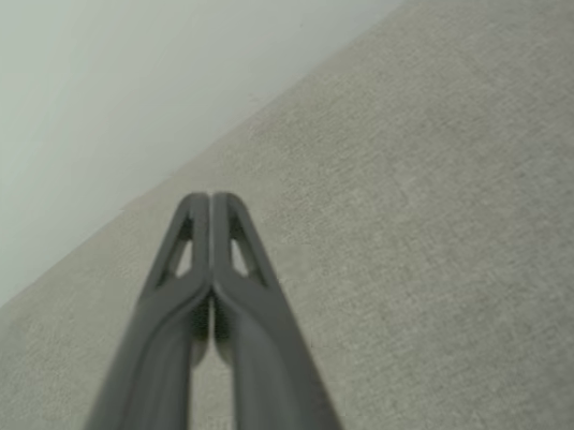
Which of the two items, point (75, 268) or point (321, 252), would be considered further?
point (75, 268)

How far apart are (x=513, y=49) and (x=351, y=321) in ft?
0.570

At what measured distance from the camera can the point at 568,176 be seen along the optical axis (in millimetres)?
227

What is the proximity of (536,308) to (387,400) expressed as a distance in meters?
0.063

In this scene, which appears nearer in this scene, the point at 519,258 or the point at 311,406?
the point at 311,406

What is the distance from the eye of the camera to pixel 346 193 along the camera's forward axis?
301 mm

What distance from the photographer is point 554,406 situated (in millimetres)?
182

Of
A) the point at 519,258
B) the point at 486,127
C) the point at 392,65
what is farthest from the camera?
the point at 392,65

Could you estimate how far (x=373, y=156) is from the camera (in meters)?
0.306

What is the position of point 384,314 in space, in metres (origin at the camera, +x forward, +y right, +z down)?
(0.235, 0.040, 0.042)

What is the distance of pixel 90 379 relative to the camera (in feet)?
1.093

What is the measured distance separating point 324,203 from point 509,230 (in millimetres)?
103

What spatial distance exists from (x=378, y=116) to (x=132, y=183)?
0.498 metres

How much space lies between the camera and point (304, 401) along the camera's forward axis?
0.210ft

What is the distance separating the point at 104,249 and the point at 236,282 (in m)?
0.430

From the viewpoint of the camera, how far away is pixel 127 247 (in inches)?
17.29

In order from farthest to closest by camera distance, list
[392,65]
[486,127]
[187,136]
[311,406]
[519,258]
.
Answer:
[187,136]
[392,65]
[486,127]
[519,258]
[311,406]

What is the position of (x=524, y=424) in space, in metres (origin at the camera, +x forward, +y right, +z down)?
(0.184, 0.074, 0.066)

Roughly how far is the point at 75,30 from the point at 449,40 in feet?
1.510

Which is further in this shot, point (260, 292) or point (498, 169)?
point (498, 169)

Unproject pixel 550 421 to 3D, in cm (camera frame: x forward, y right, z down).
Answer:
(18.0, 8.1, 6.4)

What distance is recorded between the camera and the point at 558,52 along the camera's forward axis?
277mm

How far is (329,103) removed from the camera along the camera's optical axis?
0.386m
